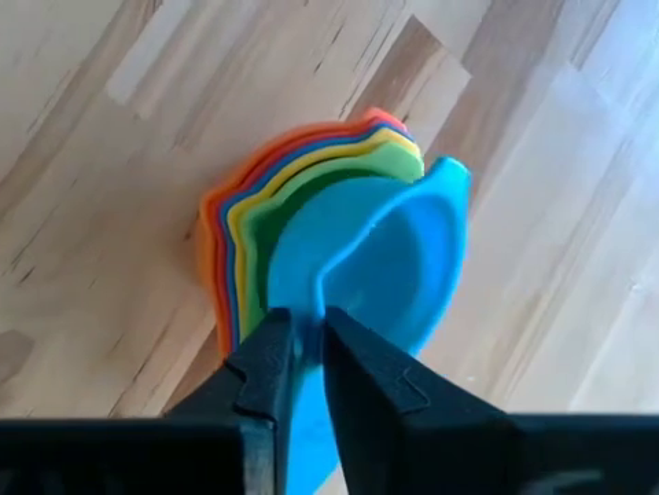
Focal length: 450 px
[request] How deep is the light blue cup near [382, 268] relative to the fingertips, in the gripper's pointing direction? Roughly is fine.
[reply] 32 millimetres
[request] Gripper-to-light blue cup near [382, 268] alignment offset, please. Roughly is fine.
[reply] 25 millimetres to the right, then 1 millimetre up
